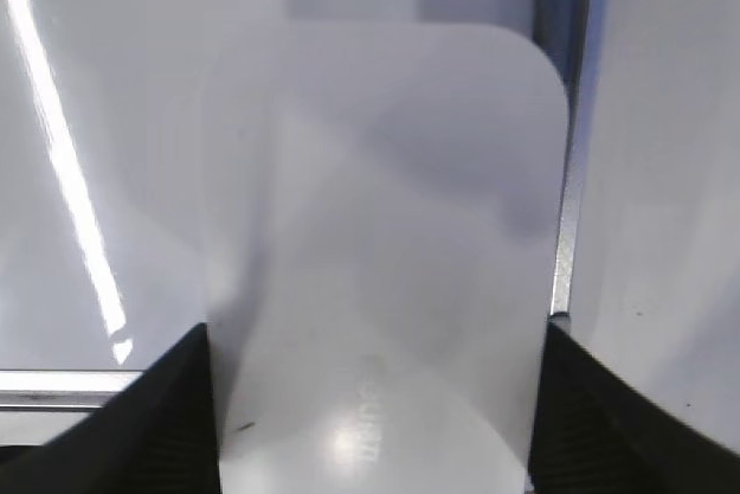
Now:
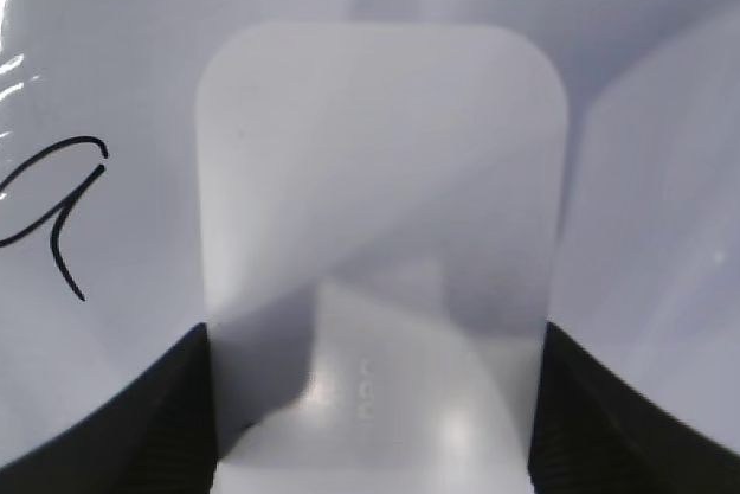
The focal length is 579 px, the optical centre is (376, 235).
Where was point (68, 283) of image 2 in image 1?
out of view
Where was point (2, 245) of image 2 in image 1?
out of view
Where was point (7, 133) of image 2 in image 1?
out of view
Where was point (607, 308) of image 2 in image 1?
out of view
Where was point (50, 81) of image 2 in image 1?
out of view
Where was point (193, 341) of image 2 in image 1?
on the gripper
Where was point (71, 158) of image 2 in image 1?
out of view
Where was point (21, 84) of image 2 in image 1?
out of view
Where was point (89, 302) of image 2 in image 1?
out of view
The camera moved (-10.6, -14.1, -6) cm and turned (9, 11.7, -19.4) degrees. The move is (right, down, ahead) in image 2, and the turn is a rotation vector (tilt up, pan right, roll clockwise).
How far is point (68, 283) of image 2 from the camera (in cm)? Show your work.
In image 1: out of view, so can't triangulate
Depth by eye ≈ 20.0 cm
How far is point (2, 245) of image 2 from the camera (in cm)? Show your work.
In image 1: out of view, so can't triangulate
Depth by eye ≈ 19.2 cm
